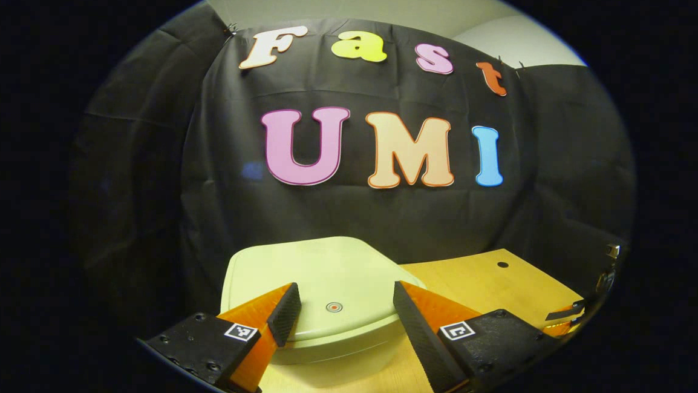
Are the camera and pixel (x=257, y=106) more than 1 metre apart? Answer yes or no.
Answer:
No.
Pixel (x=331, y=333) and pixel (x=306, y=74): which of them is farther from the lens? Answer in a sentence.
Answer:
Out of pixel (x=331, y=333) and pixel (x=306, y=74), the one further from the camera is pixel (x=306, y=74).
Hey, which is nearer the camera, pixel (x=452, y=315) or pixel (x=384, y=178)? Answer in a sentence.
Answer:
Comparing pixel (x=452, y=315) with pixel (x=384, y=178), the nearer to the camera is pixel (x=452, y=315).
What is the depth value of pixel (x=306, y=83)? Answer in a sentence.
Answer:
The camera depth at pixel (x=306, y=83) is 0.557 metres.
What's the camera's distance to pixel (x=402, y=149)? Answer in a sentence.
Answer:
The distance from the camera to pixel (x=402, y=149) is 0.632 metres.
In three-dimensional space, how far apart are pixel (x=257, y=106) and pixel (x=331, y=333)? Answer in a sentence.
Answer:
In the real scene, pixel (x=257, y=106) and pixel (x=331, y=333) are separated by 0.729 metres, point to point.
